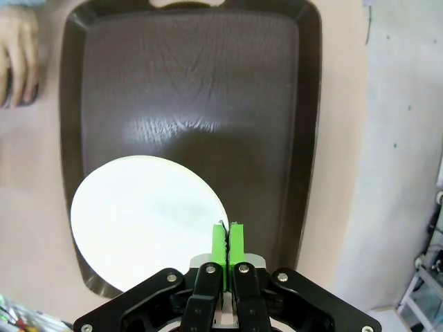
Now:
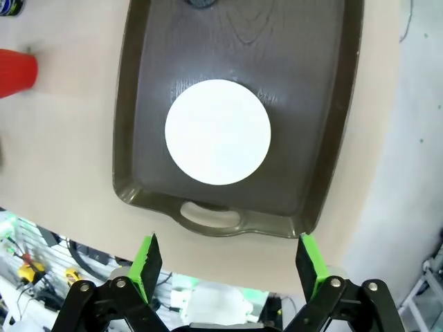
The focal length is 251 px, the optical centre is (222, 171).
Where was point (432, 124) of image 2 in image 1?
[404, 126]
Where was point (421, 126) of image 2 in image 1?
[394, 131]
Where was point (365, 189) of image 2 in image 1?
[337, 252]
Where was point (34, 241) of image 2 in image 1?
[25, 309]
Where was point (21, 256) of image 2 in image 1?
[14, 323]
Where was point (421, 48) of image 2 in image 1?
[385, 51]
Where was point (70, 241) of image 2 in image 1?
hidden
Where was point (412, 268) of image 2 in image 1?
[405, 268]
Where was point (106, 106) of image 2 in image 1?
[59, 203]
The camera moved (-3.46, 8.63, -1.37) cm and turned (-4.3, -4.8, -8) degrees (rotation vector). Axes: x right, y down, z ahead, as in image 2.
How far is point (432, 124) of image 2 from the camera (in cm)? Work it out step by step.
Same point in image 1: (404, 126)
Lens distortion: too large to triangulate
Estimated depth ≈ 103.8 cm
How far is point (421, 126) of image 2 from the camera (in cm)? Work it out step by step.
Same point in image 1: (394, 131)
Lens distortion: too large to triangulate
Estimated depth ≈ 105.6 cm
